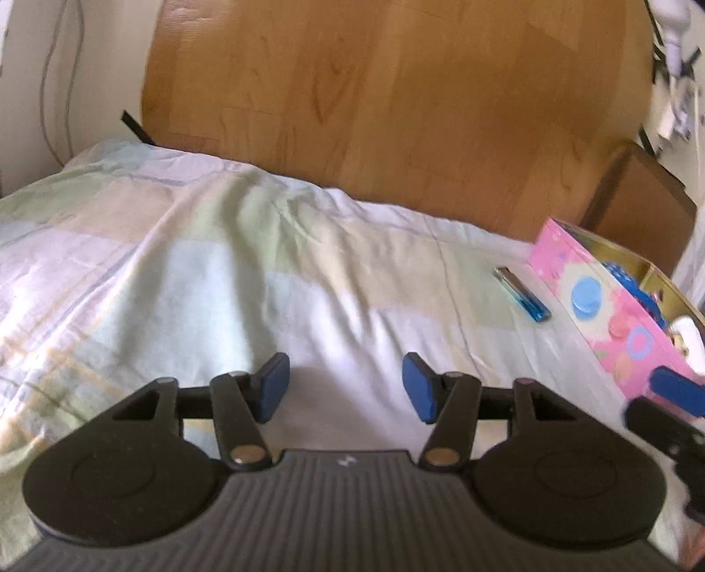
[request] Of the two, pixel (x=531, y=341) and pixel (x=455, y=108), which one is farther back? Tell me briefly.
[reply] Pixel (x=455, y=108) is the more distant one.
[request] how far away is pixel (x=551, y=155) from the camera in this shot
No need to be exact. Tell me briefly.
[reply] Roughly 39 centimeters from the viewpoint.
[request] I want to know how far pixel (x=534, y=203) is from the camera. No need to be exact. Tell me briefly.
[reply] Somewhere near 43 centimeters.
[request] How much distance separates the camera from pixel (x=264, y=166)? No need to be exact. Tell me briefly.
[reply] It's 42 centimeters away.
